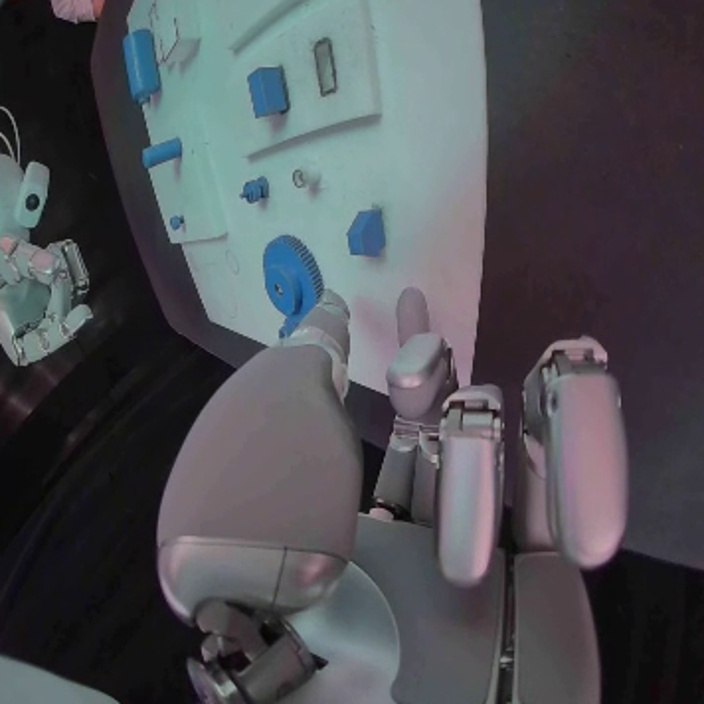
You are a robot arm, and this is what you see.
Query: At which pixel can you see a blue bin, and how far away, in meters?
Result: no blue bin in view
